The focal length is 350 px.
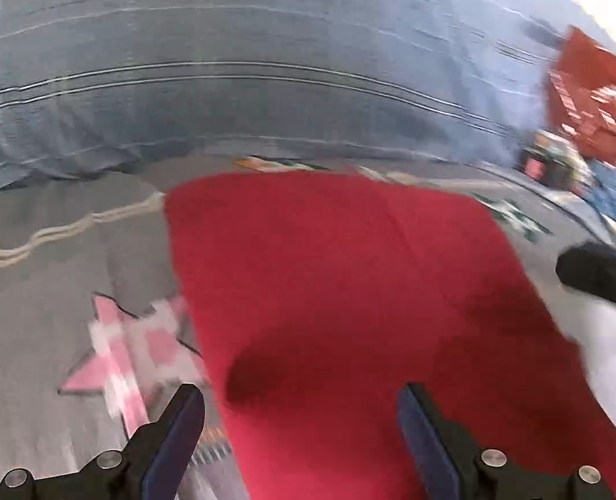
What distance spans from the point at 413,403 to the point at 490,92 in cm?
61.1

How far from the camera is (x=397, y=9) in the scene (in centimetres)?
43.1

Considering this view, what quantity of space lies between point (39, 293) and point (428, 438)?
273 mm

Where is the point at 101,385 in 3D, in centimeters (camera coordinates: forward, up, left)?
(17.6, -7.7, 12.3)

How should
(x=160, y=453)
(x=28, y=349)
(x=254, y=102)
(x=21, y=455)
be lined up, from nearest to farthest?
1. (x=160, y=453)
2. (x=21, y=455)
3. (x=28, y=349)
4. (x=254, y=102)

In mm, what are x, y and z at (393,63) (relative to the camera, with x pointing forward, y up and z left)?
(469, 277, -125)

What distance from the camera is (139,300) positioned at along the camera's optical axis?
0.743ft

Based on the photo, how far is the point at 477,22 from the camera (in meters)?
0.46

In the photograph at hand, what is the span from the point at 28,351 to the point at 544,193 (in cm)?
71.6

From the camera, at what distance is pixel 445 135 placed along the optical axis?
548 millimetres

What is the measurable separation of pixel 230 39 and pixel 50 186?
0.27 metres

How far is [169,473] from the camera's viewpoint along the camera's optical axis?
0.246ft

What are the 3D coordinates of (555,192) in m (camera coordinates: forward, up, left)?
(0.541, 0.119, -0.452)

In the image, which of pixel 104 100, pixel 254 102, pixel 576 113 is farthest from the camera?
pixel 576 113

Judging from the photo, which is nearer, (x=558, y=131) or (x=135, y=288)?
(x=135, y=288)

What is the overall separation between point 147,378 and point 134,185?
0.783 ft

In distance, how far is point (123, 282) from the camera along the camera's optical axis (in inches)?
9.39

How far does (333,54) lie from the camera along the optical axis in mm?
439

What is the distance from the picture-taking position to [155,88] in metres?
0.37

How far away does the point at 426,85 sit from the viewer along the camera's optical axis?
0.50 meters

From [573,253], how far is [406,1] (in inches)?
17.70

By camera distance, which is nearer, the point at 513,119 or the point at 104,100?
the point at 104,100

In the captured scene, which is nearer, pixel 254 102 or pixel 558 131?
pixel 254 102
